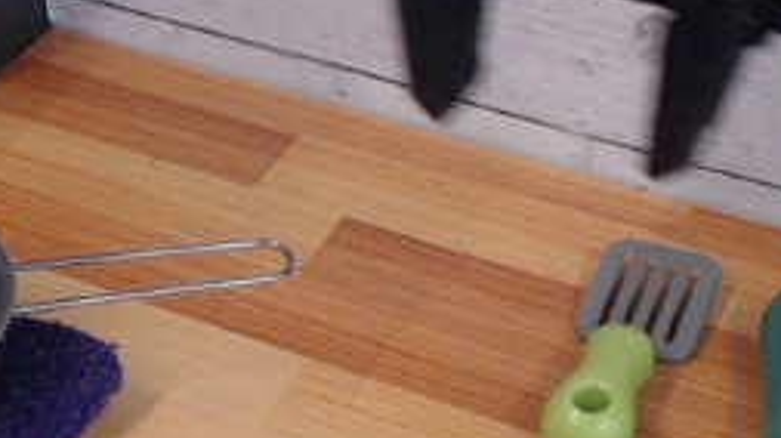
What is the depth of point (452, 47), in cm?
43.8
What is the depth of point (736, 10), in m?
0.393
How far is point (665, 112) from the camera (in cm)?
41.6
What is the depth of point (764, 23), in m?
0.402
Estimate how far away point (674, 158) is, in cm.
42.3
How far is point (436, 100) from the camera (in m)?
0.441
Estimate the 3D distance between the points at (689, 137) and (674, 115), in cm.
0.6
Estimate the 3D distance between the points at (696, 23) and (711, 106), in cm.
2.1
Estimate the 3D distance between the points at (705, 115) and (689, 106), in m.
0.004
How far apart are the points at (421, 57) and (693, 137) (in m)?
0.065
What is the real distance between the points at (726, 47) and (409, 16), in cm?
7.3
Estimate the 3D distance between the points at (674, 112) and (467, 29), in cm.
5.8
